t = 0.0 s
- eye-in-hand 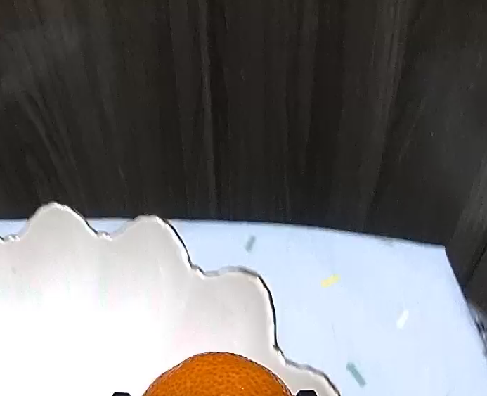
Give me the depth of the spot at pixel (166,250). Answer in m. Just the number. 0.211
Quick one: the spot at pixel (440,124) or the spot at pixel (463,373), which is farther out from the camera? spot at pixel (440,124)
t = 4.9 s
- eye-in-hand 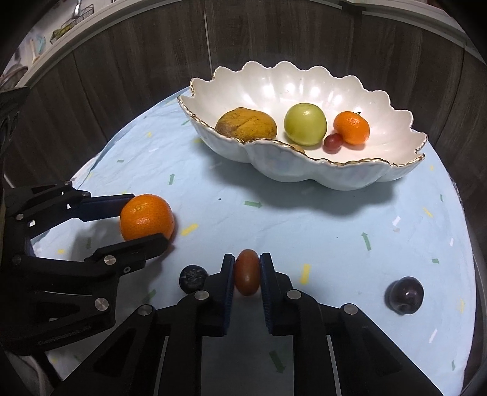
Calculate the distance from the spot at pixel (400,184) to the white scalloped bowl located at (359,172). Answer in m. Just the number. 0.128
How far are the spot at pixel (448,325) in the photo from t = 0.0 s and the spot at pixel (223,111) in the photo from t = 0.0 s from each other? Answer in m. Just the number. 0.383
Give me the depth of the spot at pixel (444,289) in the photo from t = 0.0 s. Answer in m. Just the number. 0.262
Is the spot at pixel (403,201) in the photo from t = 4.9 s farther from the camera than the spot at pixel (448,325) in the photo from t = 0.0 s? No
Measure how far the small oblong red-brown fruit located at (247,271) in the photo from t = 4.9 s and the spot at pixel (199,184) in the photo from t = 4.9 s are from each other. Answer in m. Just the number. 0.100
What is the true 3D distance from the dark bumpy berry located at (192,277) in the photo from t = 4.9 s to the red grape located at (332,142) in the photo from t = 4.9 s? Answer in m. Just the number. 0.183
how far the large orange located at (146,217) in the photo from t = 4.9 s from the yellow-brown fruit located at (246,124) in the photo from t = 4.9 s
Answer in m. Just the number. 0.113
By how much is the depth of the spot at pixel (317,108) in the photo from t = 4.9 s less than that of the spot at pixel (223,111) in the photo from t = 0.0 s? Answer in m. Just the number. 0.376
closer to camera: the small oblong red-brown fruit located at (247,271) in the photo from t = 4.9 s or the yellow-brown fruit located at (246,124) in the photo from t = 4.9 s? small oblong red-brown fruit
